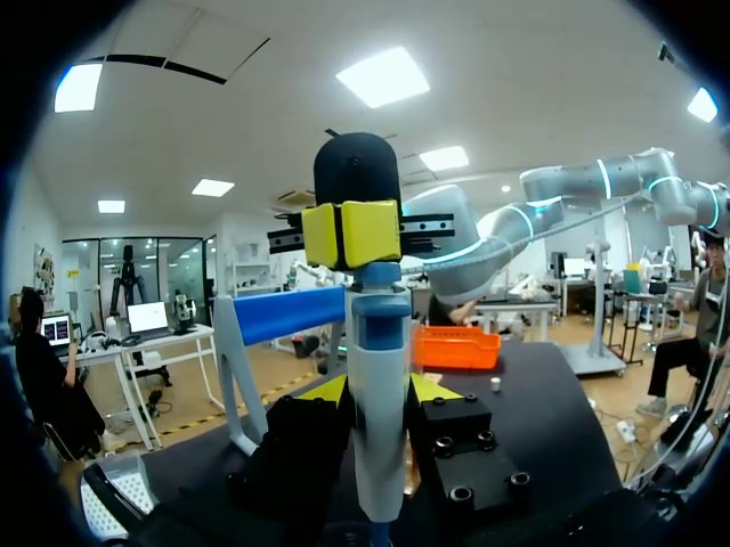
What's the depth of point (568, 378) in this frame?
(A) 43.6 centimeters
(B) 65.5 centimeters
A
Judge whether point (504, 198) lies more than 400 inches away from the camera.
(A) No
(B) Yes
A
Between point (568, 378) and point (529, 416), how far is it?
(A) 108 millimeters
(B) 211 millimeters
B
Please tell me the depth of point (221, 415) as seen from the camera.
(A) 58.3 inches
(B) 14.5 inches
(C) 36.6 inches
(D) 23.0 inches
A
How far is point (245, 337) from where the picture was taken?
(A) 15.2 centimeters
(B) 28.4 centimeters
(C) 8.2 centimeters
B
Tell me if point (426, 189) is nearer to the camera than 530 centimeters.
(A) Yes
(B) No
A
